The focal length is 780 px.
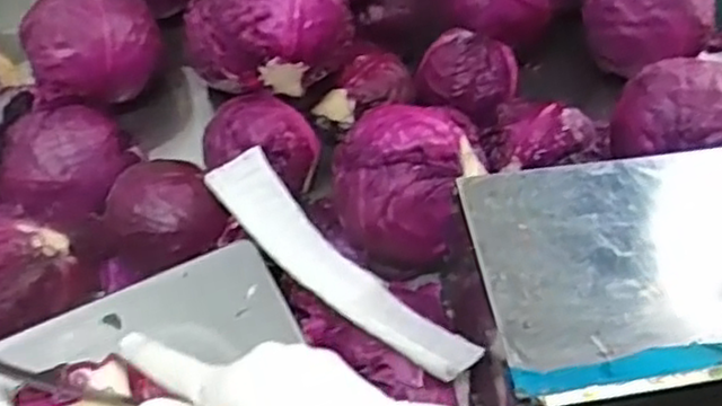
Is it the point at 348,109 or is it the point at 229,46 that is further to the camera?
the point at 348,109

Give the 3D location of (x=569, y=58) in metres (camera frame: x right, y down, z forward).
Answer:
(0.234, -0.163, 0.855)

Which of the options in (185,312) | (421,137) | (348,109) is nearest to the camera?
(185,312)

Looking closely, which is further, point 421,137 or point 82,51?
point 82,51

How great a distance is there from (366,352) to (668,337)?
21.1 centimetres

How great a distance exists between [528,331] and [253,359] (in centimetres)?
19.5

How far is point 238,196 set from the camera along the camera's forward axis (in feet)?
2.081

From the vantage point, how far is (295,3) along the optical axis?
0.644 meters

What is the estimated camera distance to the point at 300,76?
67.7cm

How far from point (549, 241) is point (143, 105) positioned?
516 millimetres

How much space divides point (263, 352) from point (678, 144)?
1.454 ft

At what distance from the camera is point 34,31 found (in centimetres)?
74.1

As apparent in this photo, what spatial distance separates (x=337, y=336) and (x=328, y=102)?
9.30 inches

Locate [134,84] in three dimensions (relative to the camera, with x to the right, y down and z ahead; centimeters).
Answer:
(-22.7, -12.1, 79.2)

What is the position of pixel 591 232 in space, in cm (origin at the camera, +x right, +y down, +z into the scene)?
(16.3, 2.1, 54.4)

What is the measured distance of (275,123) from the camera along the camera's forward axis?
673 mm

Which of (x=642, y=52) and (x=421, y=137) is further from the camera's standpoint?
(x=642, y=52)

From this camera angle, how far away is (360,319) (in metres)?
0.556

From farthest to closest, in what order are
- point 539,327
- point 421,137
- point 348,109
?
point 348,109
point 421,137
point 539,327

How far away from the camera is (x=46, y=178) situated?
0.656 metres

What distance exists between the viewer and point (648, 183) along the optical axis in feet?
1.871

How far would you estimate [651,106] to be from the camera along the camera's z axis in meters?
0.680

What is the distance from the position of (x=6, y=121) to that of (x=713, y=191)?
26.63 inches
